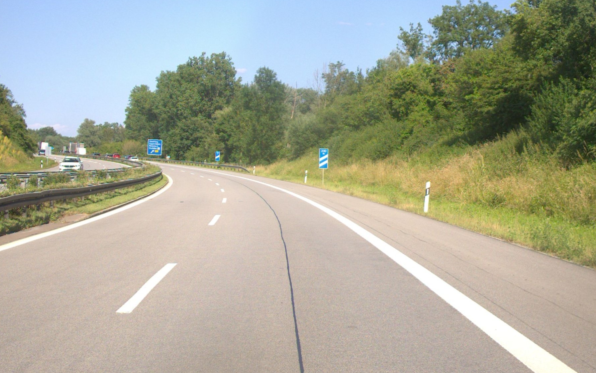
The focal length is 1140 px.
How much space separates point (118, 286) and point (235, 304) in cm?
236

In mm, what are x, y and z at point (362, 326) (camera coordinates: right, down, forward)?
(621, 1329, 10917)

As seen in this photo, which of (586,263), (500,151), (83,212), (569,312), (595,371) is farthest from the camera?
(500,151)

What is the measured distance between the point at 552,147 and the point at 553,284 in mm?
33339

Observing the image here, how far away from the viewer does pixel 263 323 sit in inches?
435

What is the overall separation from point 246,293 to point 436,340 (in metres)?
4.14

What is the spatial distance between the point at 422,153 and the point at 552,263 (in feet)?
187

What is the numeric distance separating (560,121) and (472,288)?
37.3 metres

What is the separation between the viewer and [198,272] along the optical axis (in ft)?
53.9

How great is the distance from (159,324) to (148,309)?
1274mm

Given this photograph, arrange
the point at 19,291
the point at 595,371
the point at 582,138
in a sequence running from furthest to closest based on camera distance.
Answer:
the point at 582,138 > the point at 19,291 > the point at 595,371

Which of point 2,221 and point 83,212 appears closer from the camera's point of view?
point 2,221

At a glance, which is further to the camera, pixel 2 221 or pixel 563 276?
pixel 2 221

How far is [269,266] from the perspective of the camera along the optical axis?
17172 mm

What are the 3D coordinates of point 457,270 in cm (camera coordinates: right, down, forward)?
(234, 122, 1668)

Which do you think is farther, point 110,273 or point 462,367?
point 110,273

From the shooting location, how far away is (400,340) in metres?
10.0

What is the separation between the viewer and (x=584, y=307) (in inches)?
486

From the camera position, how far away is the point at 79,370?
28.2 feet

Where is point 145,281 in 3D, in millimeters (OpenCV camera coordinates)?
(-2030, 1247, 15108)

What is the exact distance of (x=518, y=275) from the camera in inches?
628

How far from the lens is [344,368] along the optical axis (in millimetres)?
8619

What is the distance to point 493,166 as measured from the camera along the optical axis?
49.5 metres
